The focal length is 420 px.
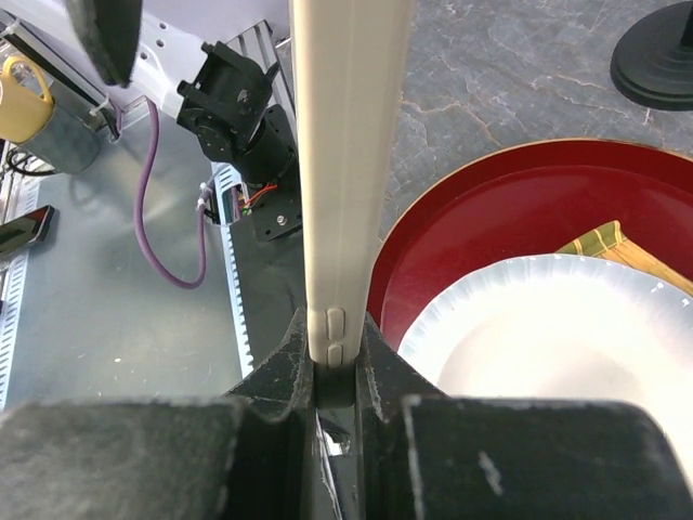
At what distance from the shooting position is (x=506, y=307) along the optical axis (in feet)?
0.96

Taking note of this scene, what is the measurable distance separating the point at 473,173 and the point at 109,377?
17.55 inches

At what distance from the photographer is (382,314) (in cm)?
37.0

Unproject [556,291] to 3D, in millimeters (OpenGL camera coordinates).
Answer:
(141, -21, -281)

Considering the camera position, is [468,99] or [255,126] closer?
[255,126]

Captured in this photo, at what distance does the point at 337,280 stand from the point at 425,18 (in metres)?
0.55

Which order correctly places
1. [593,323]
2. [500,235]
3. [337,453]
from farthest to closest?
1. [500,235]
2. [337,453]
3. [593,323]

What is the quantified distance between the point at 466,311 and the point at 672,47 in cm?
29.8

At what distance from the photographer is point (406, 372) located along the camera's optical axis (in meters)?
0.09

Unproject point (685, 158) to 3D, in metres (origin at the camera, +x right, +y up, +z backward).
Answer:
(0.249, 0.075, -0.306)

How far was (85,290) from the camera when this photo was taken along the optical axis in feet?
1.83

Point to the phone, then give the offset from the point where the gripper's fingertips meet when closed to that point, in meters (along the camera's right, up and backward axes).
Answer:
(26, 230), offset (-0.494, 0.068, -0.504)

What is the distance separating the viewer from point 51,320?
0.56 meters

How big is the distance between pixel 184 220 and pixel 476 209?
35.9 centimetres

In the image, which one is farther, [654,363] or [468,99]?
[468,99]

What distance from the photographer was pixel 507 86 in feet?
1.41

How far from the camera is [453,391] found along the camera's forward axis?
287mm

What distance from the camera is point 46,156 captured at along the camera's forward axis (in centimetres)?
63.7
